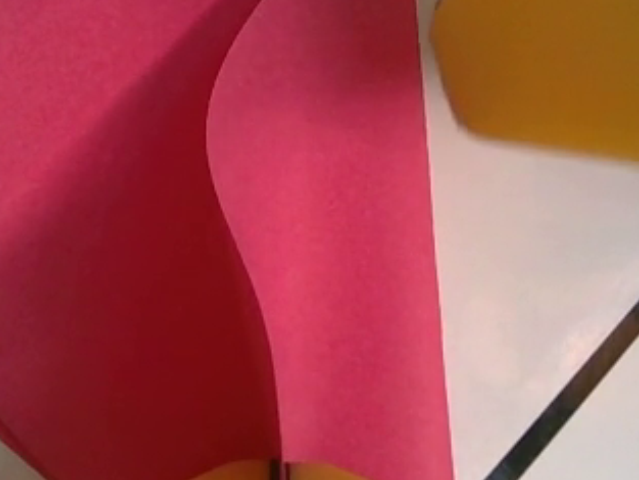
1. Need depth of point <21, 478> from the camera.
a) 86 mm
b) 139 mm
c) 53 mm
a) 86 mm
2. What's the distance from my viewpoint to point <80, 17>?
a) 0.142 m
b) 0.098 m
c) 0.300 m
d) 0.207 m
b) 0.098 m
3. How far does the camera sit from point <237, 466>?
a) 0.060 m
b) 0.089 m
b) 0.089 m
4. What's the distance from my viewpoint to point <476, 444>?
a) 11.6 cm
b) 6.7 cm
a) 11.6 cm
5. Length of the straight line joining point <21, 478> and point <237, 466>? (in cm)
2.3 cm
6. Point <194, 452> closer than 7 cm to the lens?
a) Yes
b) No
b) No
